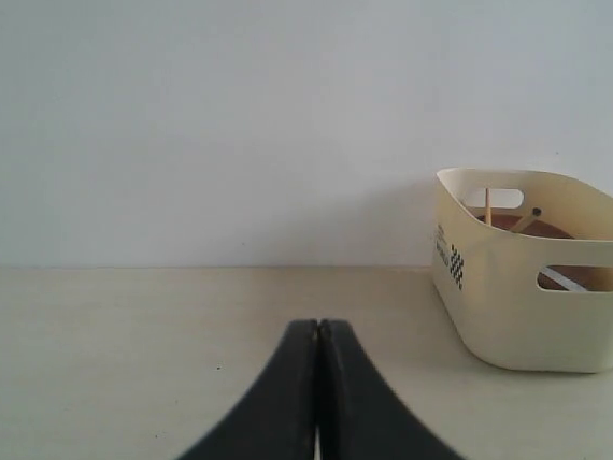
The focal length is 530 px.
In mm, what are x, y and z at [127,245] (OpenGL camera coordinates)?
(-229, -20, -686)

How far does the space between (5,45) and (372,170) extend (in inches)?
17.19

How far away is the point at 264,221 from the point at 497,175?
303 mm

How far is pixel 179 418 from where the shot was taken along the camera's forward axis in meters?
0.443

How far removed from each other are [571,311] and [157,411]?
0.372 metres

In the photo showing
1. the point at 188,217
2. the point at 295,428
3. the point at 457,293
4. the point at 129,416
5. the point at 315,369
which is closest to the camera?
the point at 295,428

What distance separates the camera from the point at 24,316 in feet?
1.938

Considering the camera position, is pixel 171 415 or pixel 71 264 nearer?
pixel 171 415

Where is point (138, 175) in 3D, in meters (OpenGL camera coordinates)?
(-0.205, 0.066, -0.650)

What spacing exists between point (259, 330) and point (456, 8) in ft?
1.378

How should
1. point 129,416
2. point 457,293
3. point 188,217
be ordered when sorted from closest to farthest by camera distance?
1. point 129,416
2. point 457,293
3. point 188,217

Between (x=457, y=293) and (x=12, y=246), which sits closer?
(x=457, y=293)

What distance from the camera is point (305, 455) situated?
0.069 m

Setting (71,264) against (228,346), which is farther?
(71,264)

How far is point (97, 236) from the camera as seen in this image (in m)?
0.679

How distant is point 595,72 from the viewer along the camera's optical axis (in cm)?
63.0

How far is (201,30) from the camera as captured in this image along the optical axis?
0.588 meters

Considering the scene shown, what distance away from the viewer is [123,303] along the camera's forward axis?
0.619 metres

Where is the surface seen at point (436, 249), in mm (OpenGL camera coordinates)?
(160, -24, -649)

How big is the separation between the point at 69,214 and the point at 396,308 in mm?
415

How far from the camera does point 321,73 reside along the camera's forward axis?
613mm

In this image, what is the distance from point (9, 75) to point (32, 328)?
27.9 cm

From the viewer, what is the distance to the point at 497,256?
47.5 cm
